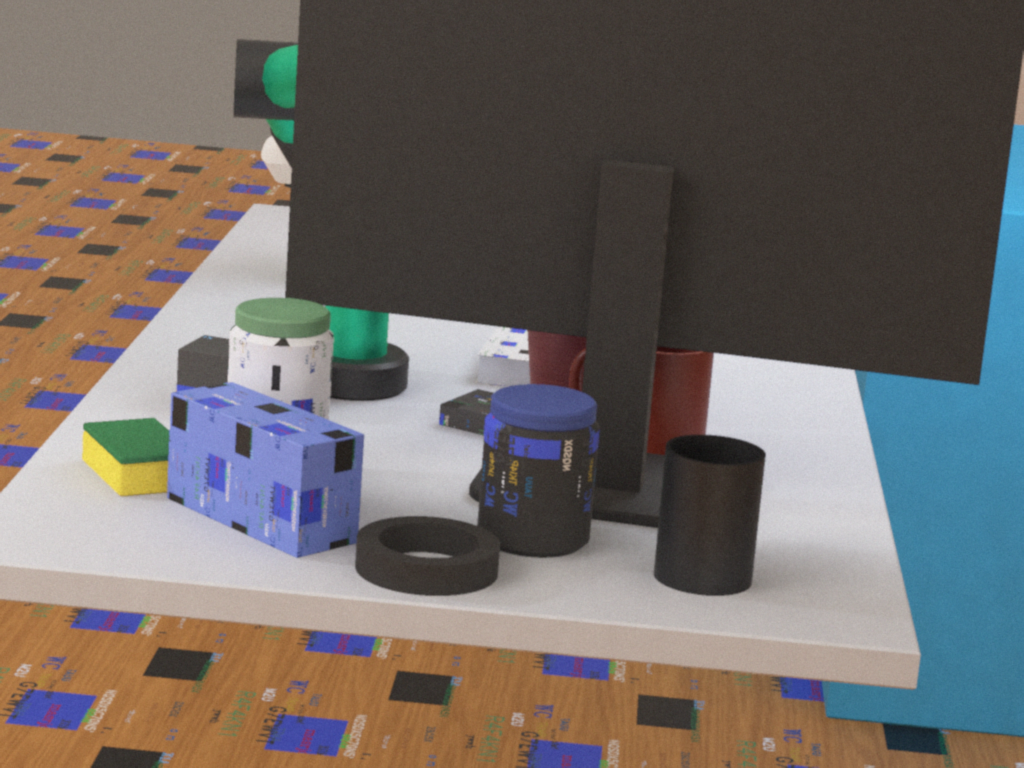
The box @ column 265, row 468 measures 0.11 m across.
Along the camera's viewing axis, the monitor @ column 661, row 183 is 1.95 m out.
